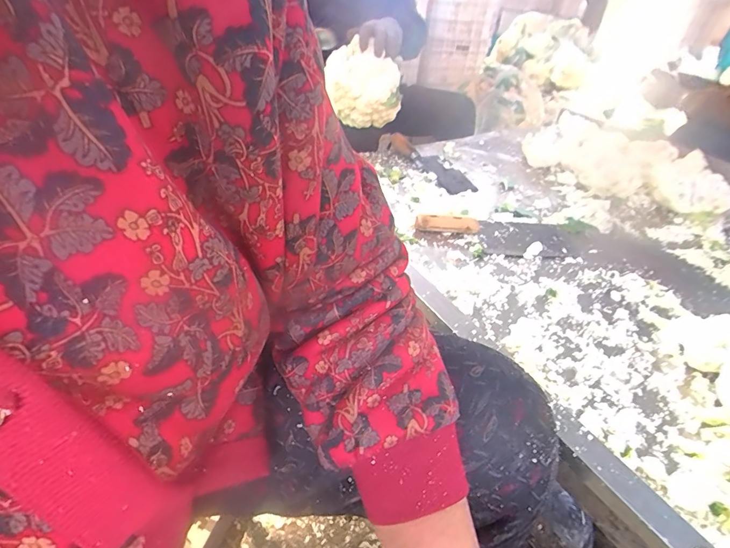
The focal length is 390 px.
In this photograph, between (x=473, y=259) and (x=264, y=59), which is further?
(x=473, y=259)

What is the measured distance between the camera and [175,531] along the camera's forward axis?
0.258 meters

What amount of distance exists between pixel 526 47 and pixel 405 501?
2346 mm

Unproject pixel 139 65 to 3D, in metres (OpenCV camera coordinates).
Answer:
(-0.082, -0.076, 0.142)

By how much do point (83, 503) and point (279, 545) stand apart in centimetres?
63.5

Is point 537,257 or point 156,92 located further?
point 537,257

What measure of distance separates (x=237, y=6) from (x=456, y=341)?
295mm

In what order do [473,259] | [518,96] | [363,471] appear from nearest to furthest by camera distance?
1. [363,471]
2. [473,259]
3. [518,96]

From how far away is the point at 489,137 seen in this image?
1121mm

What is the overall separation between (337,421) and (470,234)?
54.2cm

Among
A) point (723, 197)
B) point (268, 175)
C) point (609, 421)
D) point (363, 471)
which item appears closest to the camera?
point (268, 175)

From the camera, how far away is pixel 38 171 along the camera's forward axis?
5.01 inches

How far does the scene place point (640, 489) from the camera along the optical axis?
319mm

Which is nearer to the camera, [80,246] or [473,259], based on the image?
[80,246]

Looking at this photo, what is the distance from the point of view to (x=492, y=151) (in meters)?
1.097

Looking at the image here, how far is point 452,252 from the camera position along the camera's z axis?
26.88 inches

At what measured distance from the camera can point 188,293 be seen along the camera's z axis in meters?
0.164

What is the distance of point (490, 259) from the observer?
0.681 m

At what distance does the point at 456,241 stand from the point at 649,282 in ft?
1.110

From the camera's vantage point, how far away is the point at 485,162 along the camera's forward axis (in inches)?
40.83

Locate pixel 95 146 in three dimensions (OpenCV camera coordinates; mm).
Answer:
(-88, -41, 127)

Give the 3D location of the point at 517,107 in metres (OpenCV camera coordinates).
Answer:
(0.607, -0.660, 1.545)

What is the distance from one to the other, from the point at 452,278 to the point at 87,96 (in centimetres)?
55.0
